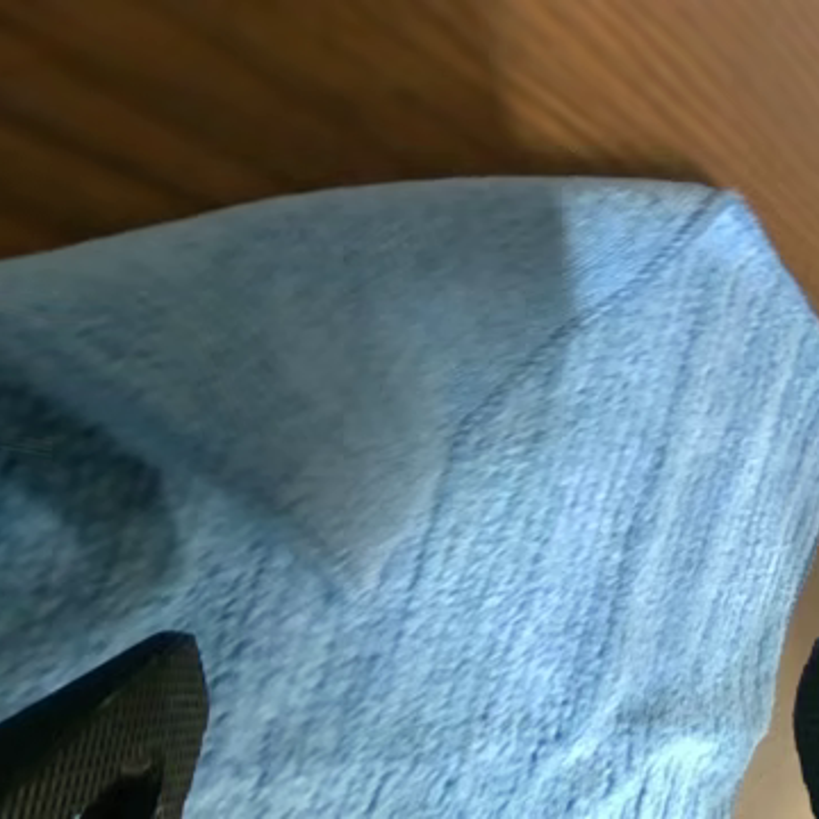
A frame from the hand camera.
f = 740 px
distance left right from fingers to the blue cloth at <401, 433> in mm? 16 millimeters to the left
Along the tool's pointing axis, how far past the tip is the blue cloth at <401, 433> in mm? 50 millimeters
